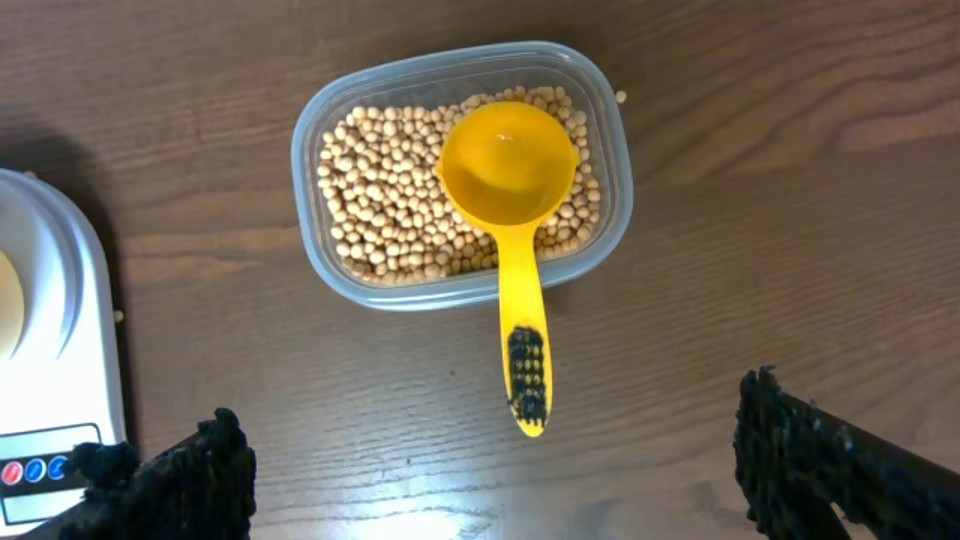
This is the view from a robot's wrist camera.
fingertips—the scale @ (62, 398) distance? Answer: approx. 312 millimeters
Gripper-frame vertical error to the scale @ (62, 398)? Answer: down by 117 millimeters
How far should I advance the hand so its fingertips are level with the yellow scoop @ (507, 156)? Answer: approx. 178 millimeters
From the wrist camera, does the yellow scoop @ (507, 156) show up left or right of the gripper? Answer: right
